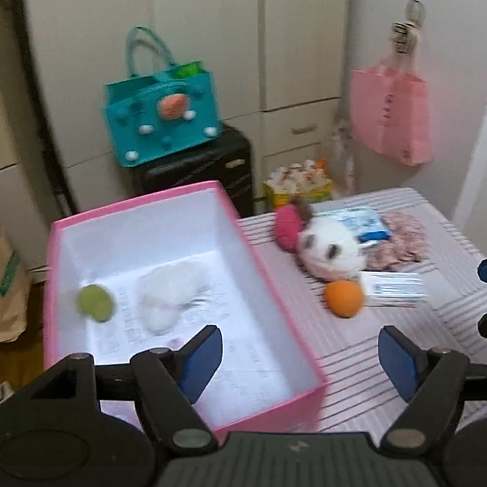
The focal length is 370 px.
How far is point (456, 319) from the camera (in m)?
0.42
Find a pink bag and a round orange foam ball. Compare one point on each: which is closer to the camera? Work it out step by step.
Pink bag: pixel (388, 98), depth ≈ 105.5 cm
Round orange foam ball: pixel (342, 295), depth ≈ 40.7 cm
Comparison: 40.7 < 105.5
Closer: round orange foam ball
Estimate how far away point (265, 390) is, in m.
0.34
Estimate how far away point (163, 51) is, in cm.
90.5
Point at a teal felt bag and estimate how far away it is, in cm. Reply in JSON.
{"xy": [163, 114], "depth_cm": 83.2}
